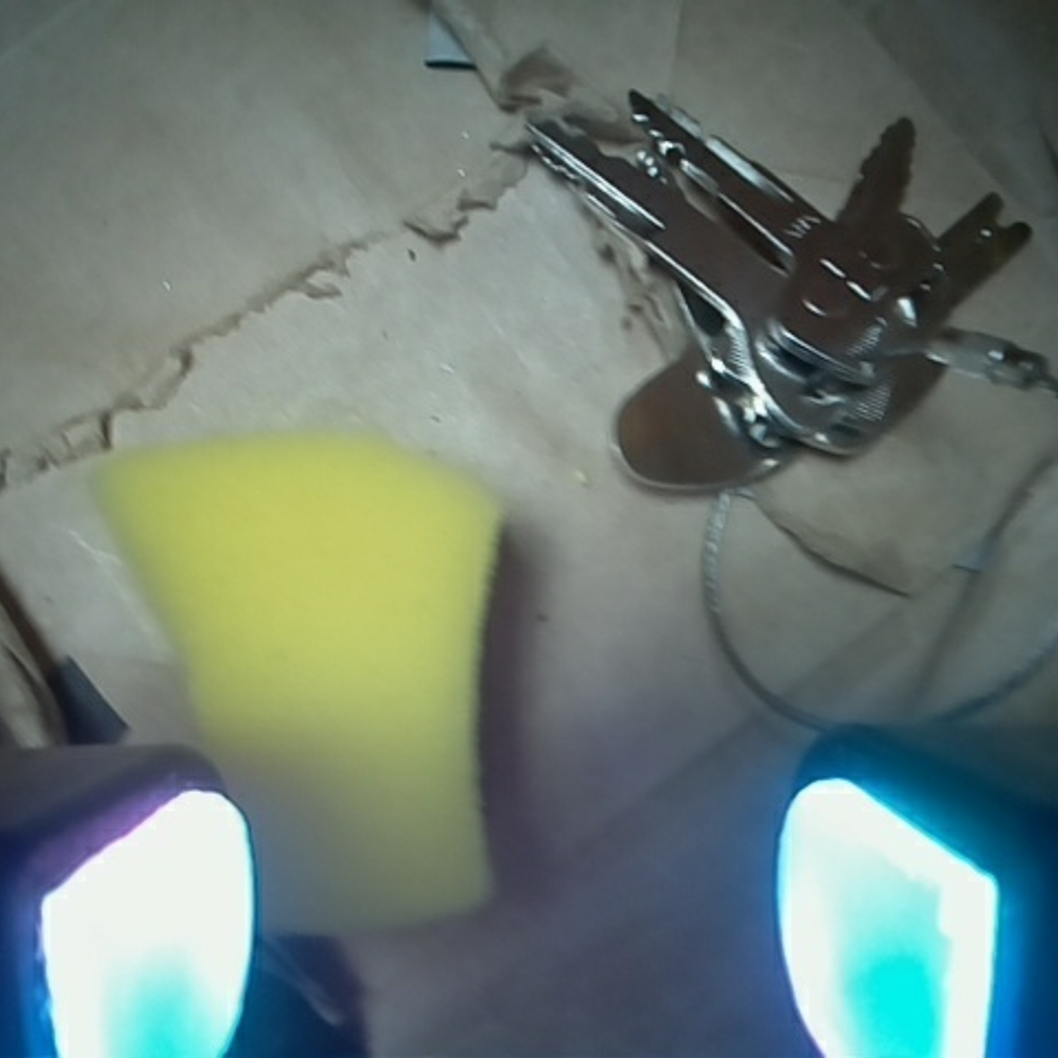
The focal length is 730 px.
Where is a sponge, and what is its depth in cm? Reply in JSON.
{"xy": [314, 571], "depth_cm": 7.9}
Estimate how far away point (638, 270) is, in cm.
10.8
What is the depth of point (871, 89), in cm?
10.8
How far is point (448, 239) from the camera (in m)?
0.108
